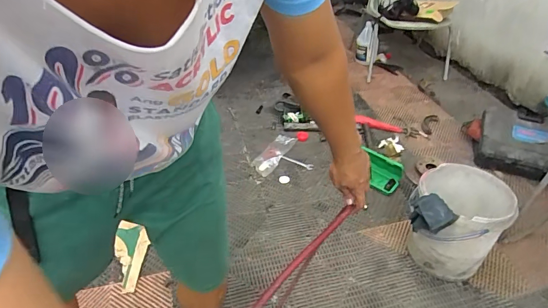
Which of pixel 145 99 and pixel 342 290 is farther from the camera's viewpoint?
pixel 342 290

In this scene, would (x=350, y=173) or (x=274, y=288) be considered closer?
(x=274, y=288)

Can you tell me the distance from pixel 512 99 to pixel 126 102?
248.7 cm

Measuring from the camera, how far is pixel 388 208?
1.57m

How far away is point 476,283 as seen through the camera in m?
1.29

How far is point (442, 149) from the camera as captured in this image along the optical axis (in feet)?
6.02

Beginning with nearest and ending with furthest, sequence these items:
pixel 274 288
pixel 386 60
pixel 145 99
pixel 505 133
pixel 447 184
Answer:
pixel 145 99, pixel 274 288, pixel 447 184, pixel 505 133, pixel 386 60

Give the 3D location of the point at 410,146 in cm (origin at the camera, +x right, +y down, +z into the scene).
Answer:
(68.5, -4.0, 184.7)

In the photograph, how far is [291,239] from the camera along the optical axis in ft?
4.69

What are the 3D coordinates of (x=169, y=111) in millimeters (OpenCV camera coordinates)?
(-100, -41, 353)

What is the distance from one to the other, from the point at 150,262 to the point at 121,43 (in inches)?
49.72

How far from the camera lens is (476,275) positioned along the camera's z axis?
1.32m

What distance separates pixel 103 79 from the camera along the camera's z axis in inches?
11.31

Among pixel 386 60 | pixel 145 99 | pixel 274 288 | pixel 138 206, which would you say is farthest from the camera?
pixel 386 60

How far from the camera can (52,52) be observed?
9.57 inches

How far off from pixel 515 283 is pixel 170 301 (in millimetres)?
1210

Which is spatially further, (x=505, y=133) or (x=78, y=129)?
(x=505, y=133)

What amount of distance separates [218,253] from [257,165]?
3.413 ft

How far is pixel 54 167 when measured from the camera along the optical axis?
0.29 m

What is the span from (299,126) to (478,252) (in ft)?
3.50

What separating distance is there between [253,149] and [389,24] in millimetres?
1181

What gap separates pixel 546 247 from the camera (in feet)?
4.66

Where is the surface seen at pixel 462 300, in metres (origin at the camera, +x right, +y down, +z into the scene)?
(0.635, 0.495, 1.238)
